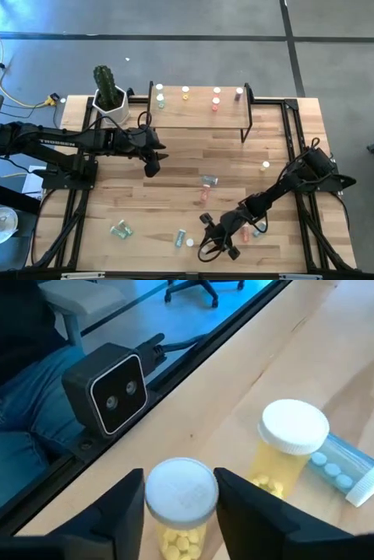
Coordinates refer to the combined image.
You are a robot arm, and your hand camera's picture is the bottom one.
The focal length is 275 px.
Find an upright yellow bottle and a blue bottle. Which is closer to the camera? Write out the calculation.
Upright yellow bottle: at (181, 512), depth ≈ 9.2 cm
Blue bottle: at (346, 467), depth ≈ 14.8 cm
Depths: 9.2 < 14.8
Closer to the camera: upright yellow bottle
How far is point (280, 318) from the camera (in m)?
0.293
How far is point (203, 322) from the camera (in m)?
1.984
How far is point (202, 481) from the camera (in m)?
0.099
